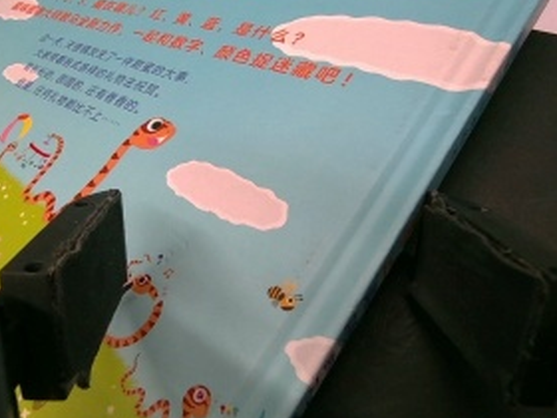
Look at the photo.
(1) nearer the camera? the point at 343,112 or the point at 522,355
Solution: point at 522,355
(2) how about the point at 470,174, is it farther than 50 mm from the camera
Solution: yes
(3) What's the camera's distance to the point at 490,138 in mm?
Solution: 126
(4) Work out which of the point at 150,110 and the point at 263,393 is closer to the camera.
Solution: point at 263,393
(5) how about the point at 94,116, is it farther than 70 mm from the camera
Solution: yes
